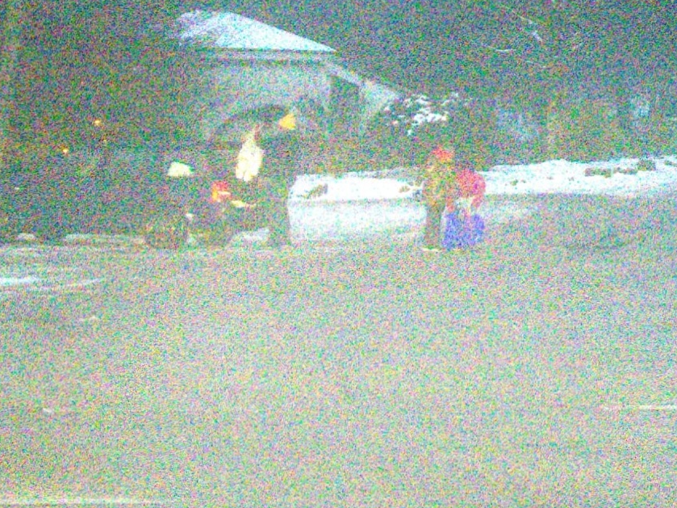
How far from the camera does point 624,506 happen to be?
10.9m

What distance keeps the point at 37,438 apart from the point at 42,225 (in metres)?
24.5

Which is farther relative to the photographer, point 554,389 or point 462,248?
point 462,248

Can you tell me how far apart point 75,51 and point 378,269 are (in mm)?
12696

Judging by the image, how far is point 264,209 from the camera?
1441 inches

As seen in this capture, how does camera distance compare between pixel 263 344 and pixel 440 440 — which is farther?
pixel 263 344

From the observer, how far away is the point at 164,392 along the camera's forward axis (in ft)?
52.4

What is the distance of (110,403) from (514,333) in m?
6.82

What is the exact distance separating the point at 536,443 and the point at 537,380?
368cm

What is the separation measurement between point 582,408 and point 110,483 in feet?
14.4

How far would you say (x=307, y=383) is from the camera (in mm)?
16615

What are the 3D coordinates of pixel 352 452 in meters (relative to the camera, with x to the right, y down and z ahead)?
(0.06, 0.93, 13.03)

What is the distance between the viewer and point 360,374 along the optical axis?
1749 cm

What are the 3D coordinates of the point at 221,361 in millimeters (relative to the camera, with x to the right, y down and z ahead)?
(-808, 732, 19140)

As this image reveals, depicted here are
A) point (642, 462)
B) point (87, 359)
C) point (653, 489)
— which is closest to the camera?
point (653, 489)

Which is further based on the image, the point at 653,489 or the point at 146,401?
the point at 146,401

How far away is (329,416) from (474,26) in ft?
179

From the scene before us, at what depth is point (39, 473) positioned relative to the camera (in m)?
11.8

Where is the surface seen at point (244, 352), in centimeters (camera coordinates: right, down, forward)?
(-67, 69, 1954)

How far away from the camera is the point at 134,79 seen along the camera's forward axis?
42634 mm

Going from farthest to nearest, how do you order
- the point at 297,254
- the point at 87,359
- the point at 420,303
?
the point at 297,254, the point at 420,303, the point at 87,359

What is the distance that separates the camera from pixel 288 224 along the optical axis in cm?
3696

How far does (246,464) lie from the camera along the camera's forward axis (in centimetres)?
1221
